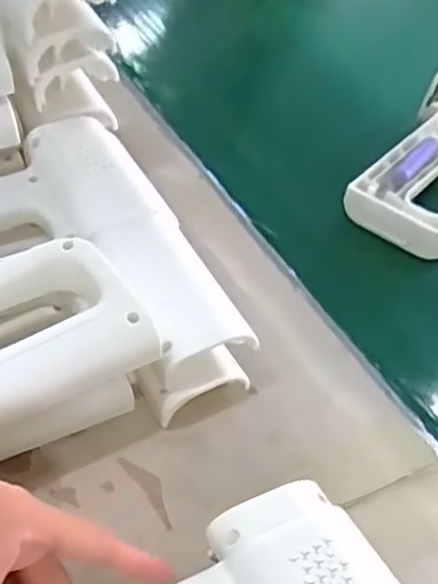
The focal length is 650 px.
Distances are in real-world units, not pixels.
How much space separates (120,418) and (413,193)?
0.910 feet

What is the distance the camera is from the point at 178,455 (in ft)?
1.263

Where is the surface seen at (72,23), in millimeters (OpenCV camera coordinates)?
(-91, -155, 428)

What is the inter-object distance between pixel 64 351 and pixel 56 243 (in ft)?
0.229

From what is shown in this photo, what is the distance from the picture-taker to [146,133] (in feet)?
1.762

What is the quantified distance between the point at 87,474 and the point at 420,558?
0.193 metres

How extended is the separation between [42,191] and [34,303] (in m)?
0.085

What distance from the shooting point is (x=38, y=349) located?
1.072 ft

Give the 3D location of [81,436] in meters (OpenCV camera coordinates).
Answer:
(-0.084, 0.088, 0.383)

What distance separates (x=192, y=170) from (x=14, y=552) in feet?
1.157

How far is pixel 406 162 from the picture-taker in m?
0.540

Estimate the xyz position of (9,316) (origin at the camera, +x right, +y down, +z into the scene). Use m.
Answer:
(-0.130, 0.016, 0.397)

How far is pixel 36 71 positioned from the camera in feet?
1.444

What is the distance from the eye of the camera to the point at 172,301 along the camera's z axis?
1.242 ft

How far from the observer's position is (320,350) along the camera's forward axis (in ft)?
1.463

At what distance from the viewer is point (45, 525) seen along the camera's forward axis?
238mm

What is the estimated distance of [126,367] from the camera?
34.8 centimetres

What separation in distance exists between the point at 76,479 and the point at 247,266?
0.661 ft
